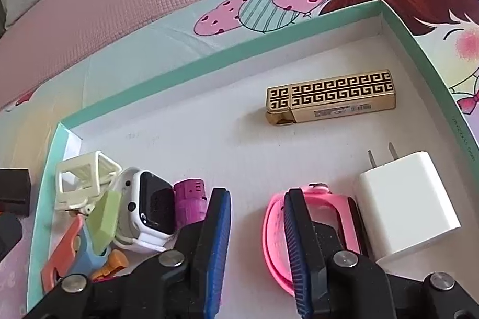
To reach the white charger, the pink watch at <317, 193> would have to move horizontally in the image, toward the right.
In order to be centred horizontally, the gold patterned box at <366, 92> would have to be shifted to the left.
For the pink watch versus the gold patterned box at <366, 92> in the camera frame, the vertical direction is down.
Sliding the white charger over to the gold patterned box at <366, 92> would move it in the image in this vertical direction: up.
